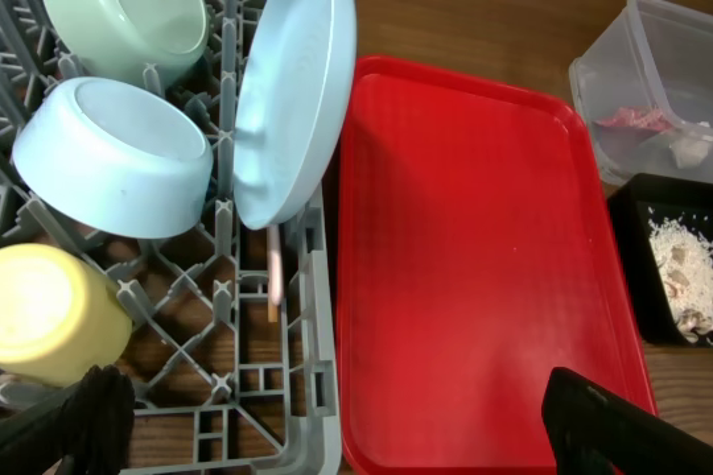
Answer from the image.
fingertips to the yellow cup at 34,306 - 0.174 m.
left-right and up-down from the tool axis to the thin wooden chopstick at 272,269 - 0.048 m to the left / 0.086 m down.
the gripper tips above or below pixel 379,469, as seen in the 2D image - Above.
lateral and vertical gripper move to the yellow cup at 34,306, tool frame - 0.141 m to the left / 0.043 m down.
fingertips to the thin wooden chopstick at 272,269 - 0.223 m.
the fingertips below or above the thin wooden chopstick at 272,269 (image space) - Below.
